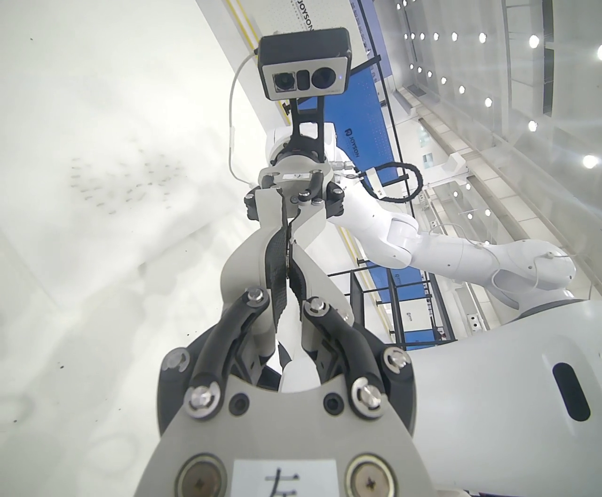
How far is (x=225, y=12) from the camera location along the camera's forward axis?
1949 millimetres

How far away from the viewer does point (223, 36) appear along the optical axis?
1.85m

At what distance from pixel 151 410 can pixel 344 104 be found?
3.01 m

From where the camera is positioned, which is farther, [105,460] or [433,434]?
[433,434]

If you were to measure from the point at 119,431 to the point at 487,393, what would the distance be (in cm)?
45.3

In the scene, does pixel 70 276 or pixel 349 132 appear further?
pixel 349 132

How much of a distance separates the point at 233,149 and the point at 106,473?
1.574 ft

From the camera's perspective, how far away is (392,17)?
466.5 centimetres

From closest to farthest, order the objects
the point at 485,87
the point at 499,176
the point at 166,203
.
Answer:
the point at 166,203
the point at 485,87
the point at 499,176

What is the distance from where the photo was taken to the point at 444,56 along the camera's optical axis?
4.56 meters

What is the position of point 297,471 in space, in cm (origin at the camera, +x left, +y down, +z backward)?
(-0.1, 4.9, -4.7)

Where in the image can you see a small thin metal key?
[288,266]

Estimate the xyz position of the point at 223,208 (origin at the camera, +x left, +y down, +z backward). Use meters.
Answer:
(0.118, -0.068, -0.383)

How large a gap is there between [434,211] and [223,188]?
6256mm

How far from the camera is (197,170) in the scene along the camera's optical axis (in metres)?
0.34

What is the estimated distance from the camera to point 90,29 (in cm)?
22.3

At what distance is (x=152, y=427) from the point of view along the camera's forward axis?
21.5cm

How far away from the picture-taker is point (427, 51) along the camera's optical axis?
4.93 metres
